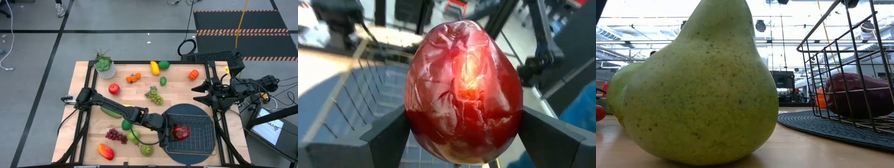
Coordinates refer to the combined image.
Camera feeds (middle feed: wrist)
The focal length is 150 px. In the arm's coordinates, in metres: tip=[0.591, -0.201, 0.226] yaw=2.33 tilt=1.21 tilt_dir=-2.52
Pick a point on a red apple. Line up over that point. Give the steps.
Red apple: pixel (463, 91)
Spot straight below the gripper: (461, 111)
Gap right in the image ≈ -0.014 m
Gap up in the image ≈ -0.015 m (measured in the arm's xy plane; from this camera angle, the point appears above the landing spot)
Image right, in the arm's axes = (cos(yaw), sin(yaw)) = (cos(2.33), sin(2.33)) = (-0.688, 0.725)
Image up, in the arm's axes = (-sin(yaw), cos(yaw)) = (-0.725, -0.688)
Move = gap right × image right + gap up × image up = -0.014 × (-0.688, 0.725) + (-0.015) × (-0.725, -0.688) = (0.021, 0.000) m
New position = tip + move = (0.591, -0.201) + (0.021, 0.000) = (0.612, -0.201) m
Length of the move = √(0.021² + 0.000²) = 0.021 m
Already lined up (within 0.02 m)? 0.021 ≥ 0.02, so no
